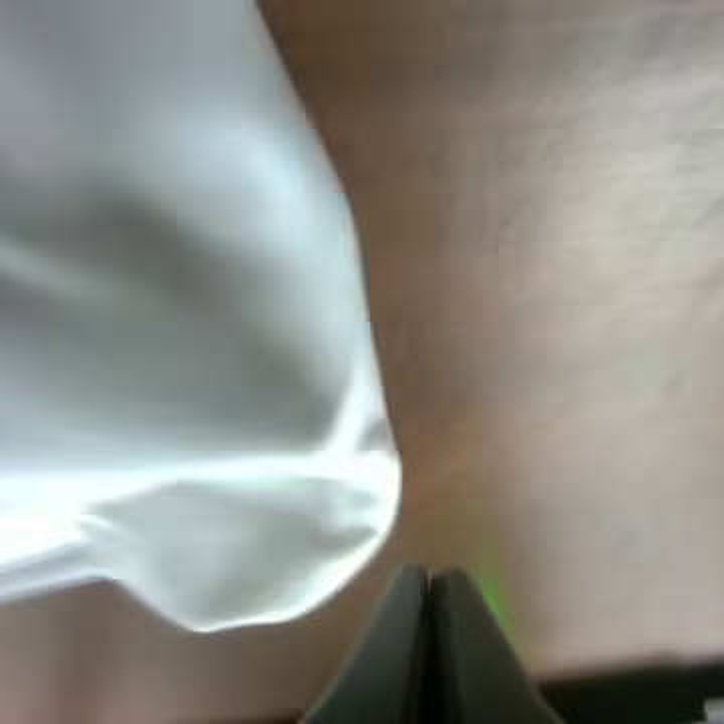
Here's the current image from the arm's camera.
Is the white garment located at (87, 411) further left than the gripper is?
Yes.
How much does the wrist need to advance for the fingertips to be even with the white garment located at (87, 411)? [metres] Digits only.
0.029
